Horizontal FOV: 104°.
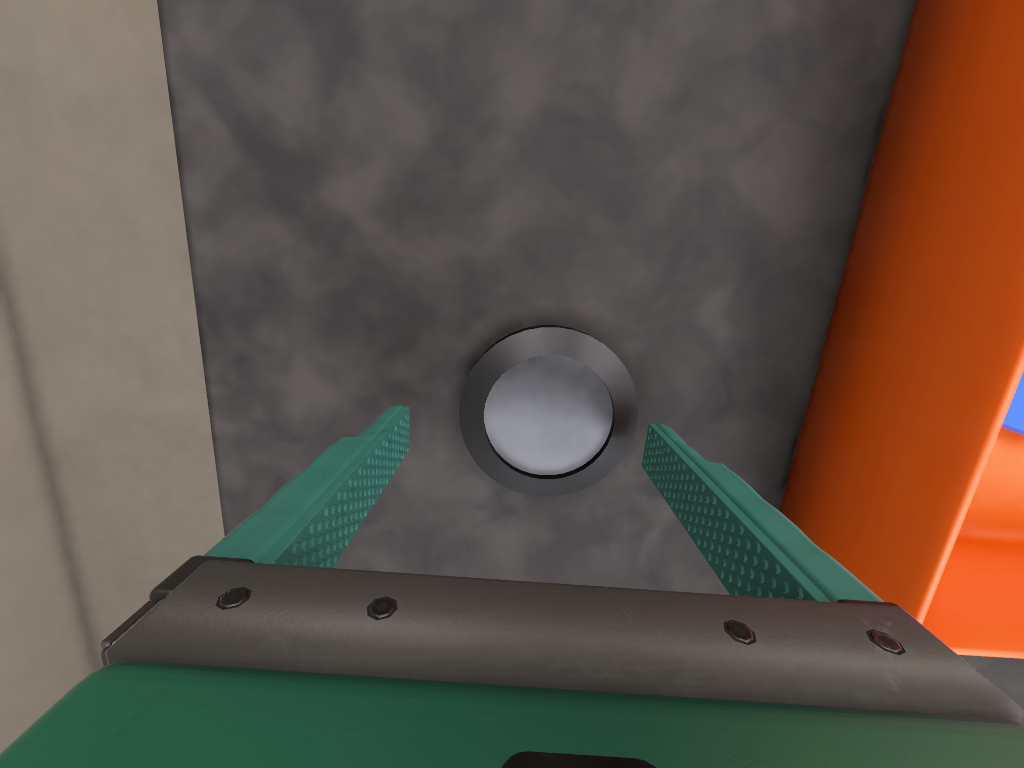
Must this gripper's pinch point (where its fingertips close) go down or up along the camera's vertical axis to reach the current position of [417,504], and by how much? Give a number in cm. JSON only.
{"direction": "down", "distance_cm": 4.8}

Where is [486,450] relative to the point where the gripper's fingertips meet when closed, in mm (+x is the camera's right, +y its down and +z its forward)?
(-22, 10, 19)

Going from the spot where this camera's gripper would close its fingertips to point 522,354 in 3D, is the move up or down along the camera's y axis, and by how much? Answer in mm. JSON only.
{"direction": "up", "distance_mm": 43}

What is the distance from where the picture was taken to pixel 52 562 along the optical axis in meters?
1.089

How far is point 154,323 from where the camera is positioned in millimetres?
963

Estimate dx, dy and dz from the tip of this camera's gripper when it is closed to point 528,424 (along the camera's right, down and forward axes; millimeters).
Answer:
(1, -4, 19)

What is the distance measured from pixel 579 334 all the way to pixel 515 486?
0.095m

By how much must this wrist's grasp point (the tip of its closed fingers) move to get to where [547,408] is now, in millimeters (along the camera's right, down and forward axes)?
(12, -14, 17)

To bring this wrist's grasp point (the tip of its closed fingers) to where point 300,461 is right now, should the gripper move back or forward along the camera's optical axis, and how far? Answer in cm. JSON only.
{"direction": "forward", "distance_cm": 3.8}

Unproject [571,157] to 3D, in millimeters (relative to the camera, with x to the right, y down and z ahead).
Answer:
(30, -114, 201)

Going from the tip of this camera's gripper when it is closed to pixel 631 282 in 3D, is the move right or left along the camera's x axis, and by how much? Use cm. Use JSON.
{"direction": "right", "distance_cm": 5.7}

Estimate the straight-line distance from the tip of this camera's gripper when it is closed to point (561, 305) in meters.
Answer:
0.074

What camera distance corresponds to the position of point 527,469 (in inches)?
9.15

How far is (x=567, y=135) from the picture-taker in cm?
19.9

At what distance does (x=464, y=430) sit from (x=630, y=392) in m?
0.094

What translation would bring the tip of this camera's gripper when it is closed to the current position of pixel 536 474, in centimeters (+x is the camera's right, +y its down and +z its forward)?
(0.6, 2.5, 2.6)

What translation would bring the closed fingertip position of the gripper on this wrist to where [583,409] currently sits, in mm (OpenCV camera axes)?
(32, -13, 17)

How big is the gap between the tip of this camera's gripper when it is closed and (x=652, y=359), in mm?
85

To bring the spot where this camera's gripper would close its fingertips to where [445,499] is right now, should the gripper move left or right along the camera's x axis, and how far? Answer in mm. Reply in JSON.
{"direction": "left", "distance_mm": 49}

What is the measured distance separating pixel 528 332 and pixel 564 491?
0.096 meters
